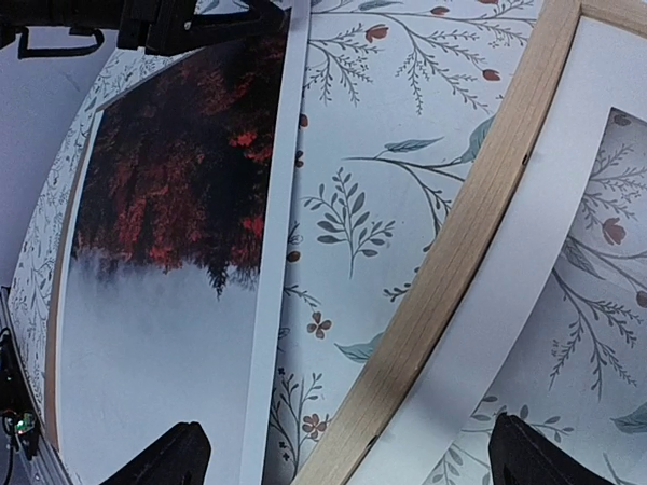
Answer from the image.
sideways move needed to align with the wood strip seen at (384, 383)? Measure in cm. Answer in JSON. Count right as positive.

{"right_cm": 1.5}

if the hand moves 7cm straight ahead, does it still fall short of the wood strip seen at (384, 383)
Answer in JSON.

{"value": false}

